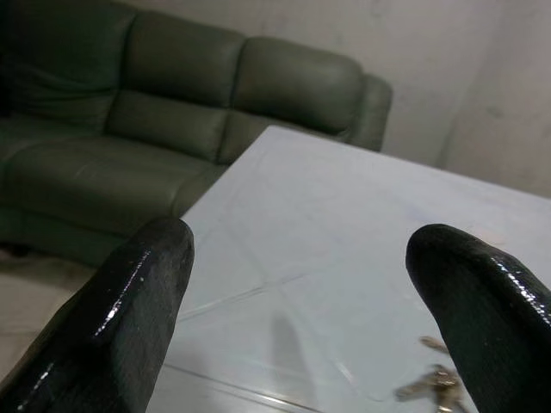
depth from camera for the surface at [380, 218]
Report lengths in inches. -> 18.2 in
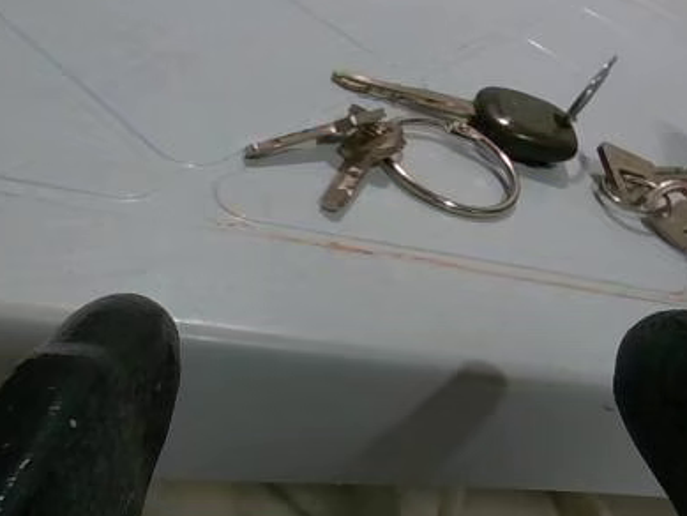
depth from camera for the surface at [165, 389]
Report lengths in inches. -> 3.7 in
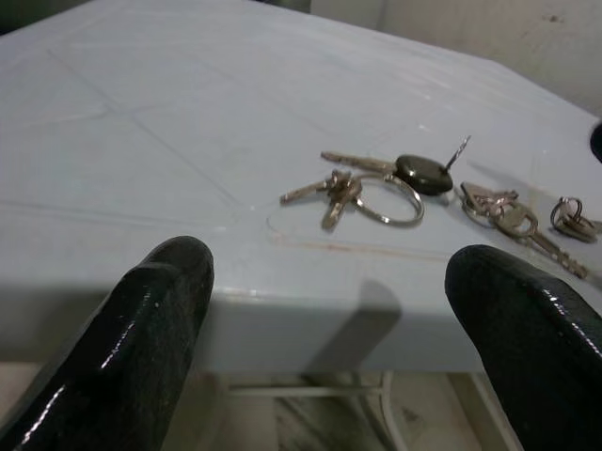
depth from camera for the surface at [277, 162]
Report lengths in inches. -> 8.1 in
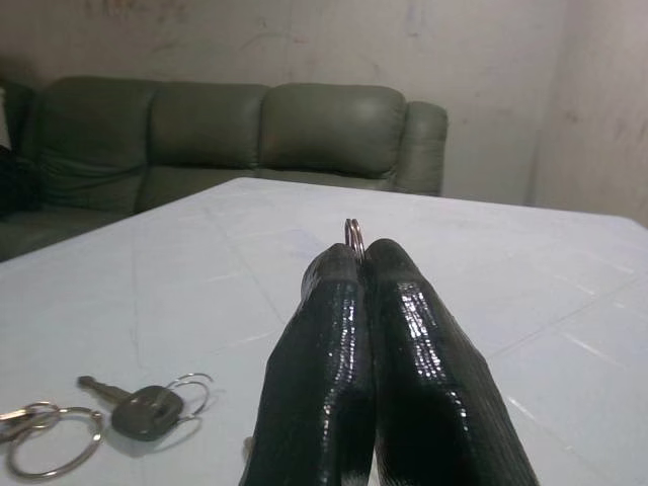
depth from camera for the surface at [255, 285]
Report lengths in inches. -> 15.6 in
